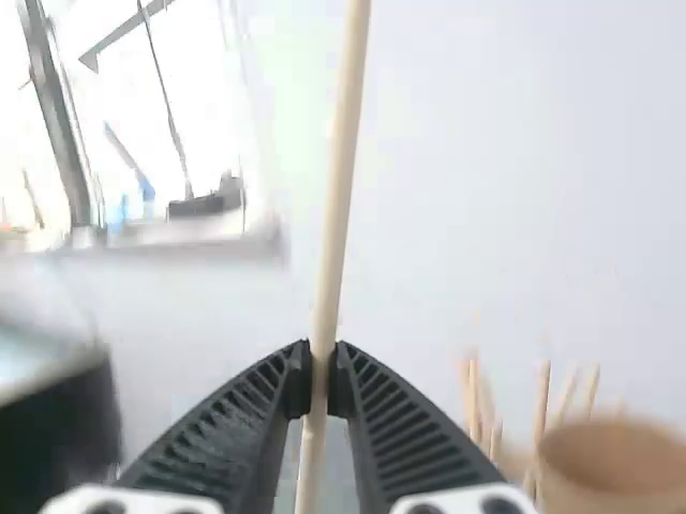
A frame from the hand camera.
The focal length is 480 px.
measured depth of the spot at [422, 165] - 50.6 centimetres
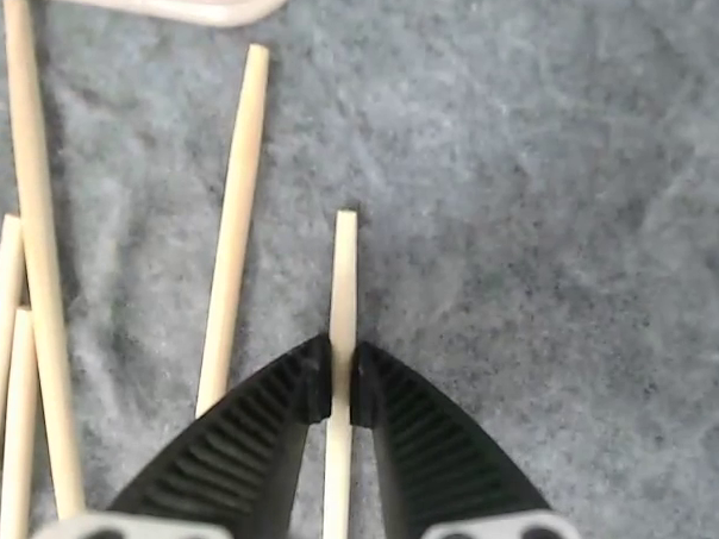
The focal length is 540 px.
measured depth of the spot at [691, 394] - 11.8 centimetres
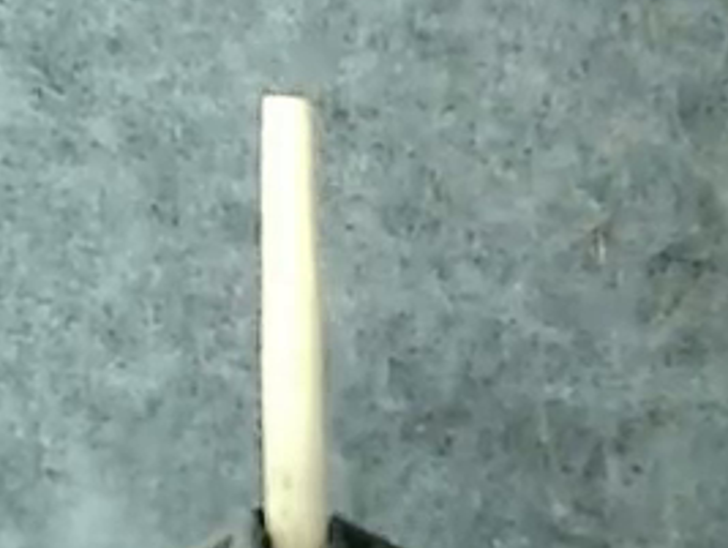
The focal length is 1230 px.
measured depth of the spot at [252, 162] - 15.7 centimetres
